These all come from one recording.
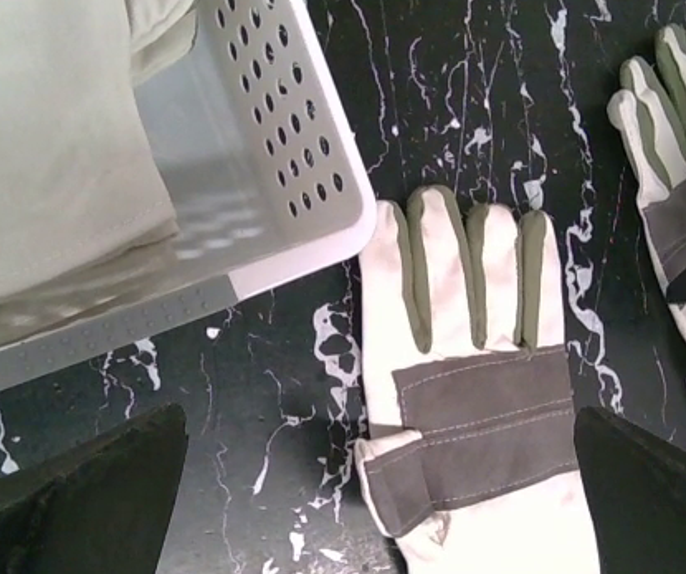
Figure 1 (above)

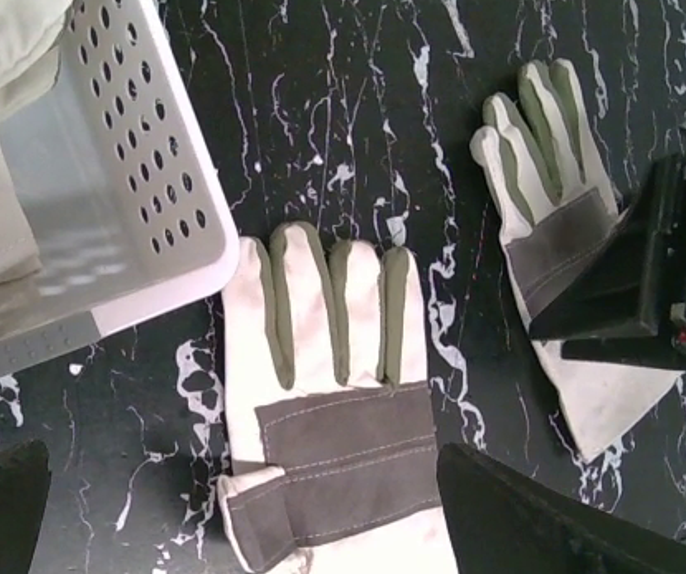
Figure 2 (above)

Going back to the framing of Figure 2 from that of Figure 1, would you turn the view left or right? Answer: right
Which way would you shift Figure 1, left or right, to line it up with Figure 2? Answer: left
